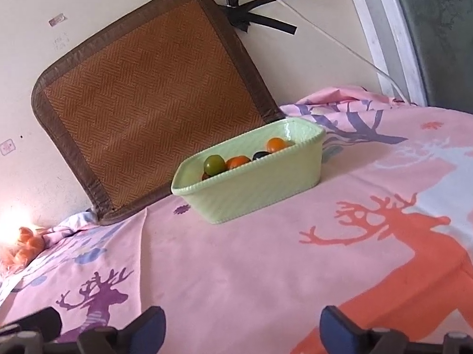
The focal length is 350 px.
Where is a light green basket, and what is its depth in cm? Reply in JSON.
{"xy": [271, 179], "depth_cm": 34.4}
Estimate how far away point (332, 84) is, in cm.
64.7
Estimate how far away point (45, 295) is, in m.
0.387
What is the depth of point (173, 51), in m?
0.550
